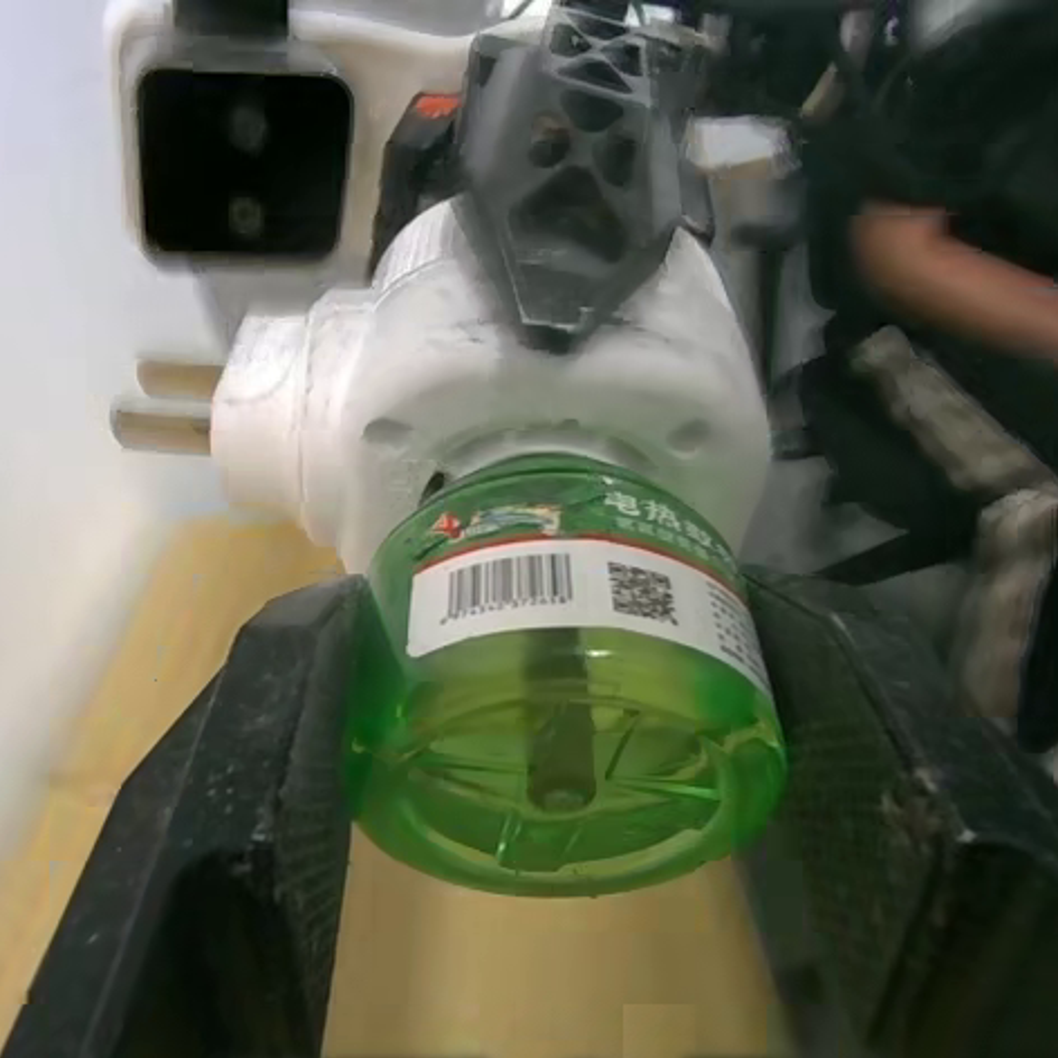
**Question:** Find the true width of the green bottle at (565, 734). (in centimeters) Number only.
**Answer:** 3.8

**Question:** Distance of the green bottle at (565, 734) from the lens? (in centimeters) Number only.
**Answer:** 7.8

